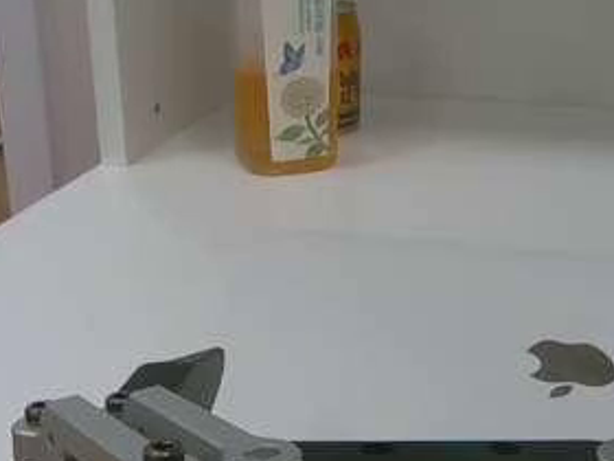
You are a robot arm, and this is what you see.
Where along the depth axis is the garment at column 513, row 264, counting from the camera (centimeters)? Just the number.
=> no garment visible
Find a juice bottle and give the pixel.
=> column 283, row 3
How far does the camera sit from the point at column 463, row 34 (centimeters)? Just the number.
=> 70.2
